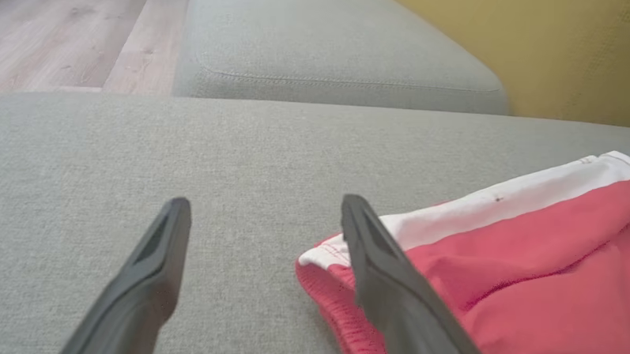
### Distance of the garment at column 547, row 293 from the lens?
Approx. 0.195 m.

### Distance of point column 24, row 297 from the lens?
Approx. 0.181 m.

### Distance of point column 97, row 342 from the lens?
Approx. 0.059 m.

